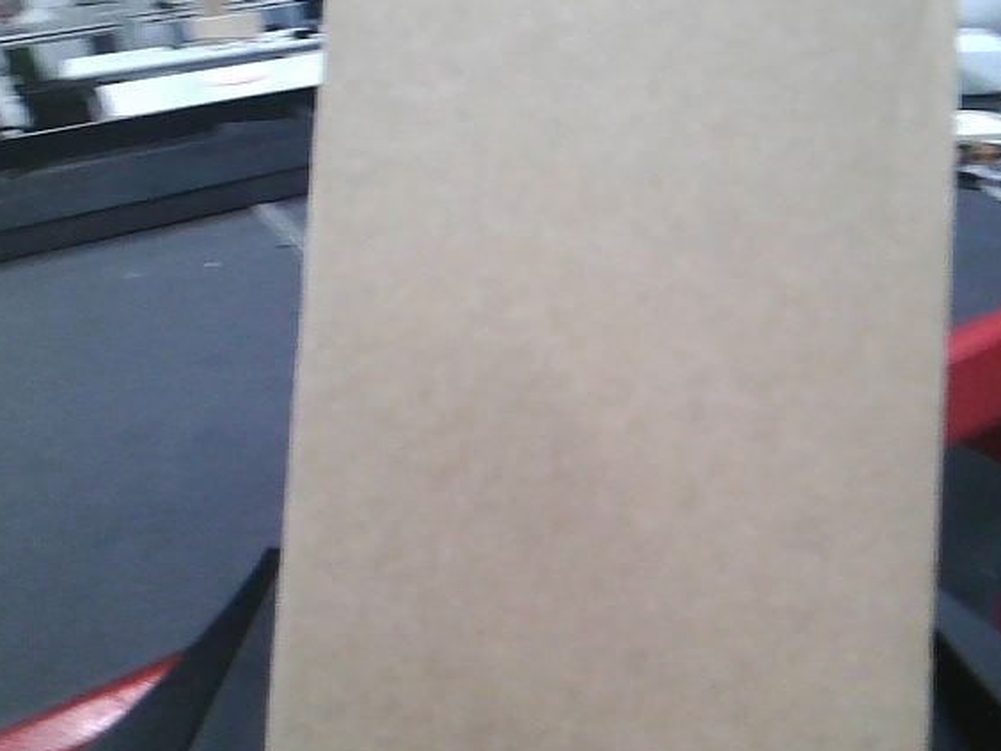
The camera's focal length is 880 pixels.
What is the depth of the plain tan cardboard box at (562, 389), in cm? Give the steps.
Real span: about 5.6 cm
Edge pixels: (297, 377), (941, 408)
Apparent span = sqrt((941 - 297)^2 + (408 - 377)^2) = 645 px
Distance from the camera = focal length * real span / apparent span = 880 * 5.6 / 645 = 7.6 cm
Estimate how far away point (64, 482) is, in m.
0.68
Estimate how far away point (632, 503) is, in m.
0.07
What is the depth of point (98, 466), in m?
0.70
